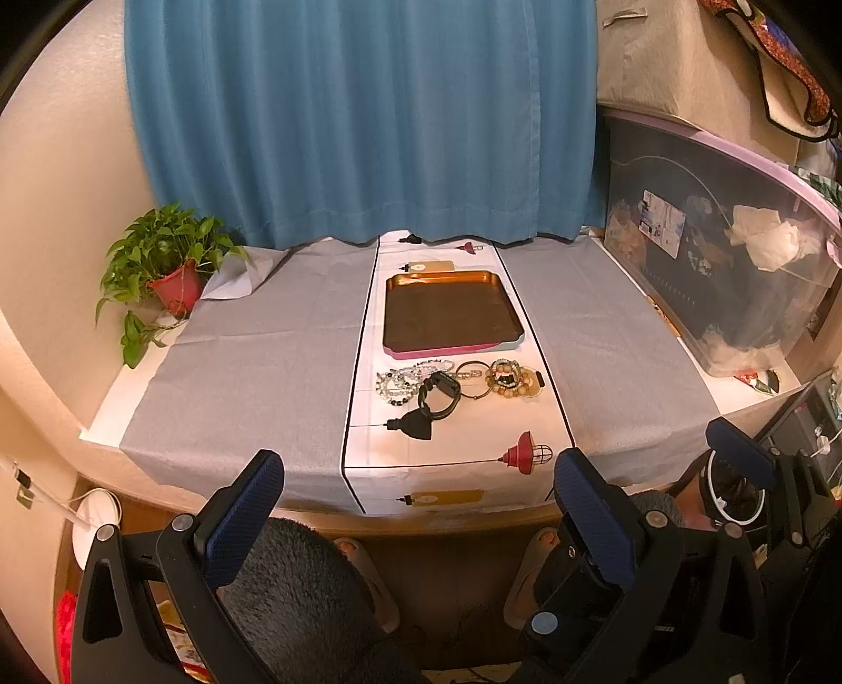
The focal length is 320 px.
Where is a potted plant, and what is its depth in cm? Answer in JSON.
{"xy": [169, 266], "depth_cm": 62.1}
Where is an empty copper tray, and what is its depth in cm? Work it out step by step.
Pixel: (392, 324)
Endpoints: (384, 317), (513, 308)
Apparent size = √((513 - 384)² + (317 - 308)²) = 129 px
Physical size ≈ 26.3 cm
Depth = focal length · physical size / apparent size = 320 · 26.3 / 129 = 65.2 cm
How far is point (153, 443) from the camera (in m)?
0.44
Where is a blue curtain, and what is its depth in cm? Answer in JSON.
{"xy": [363, 121], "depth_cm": 63.9}
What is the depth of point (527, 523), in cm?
80.2
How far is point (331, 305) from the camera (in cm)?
68.7
